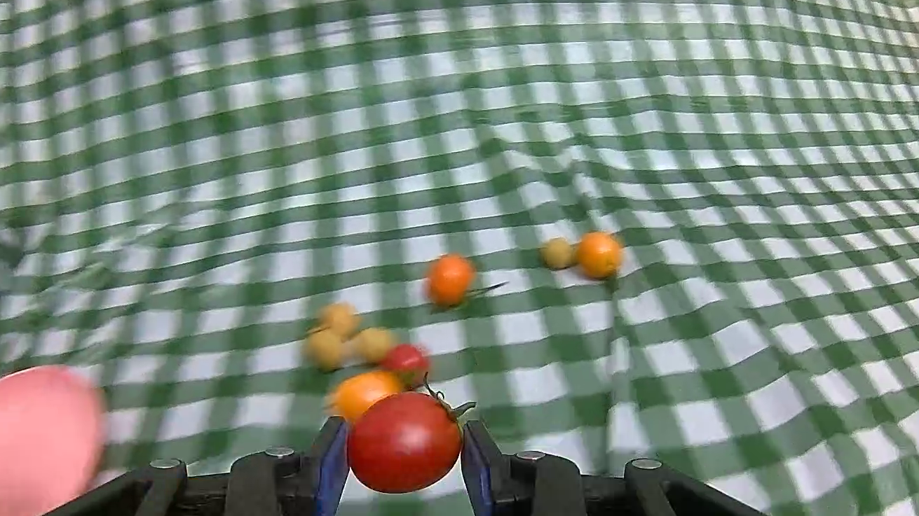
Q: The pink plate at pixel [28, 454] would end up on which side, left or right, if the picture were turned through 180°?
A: Right.
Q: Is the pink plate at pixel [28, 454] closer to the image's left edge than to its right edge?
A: Yes.
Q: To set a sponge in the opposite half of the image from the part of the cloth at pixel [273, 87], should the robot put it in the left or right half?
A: Right.
